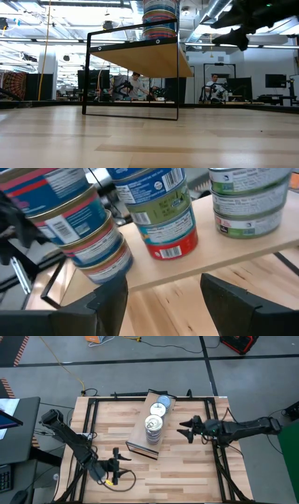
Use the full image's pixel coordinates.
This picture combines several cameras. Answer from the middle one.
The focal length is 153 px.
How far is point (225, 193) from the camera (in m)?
0.180
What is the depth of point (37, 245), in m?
0.876
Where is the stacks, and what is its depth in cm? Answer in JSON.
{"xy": [163, 219], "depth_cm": 18.0}
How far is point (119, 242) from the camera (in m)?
0.220
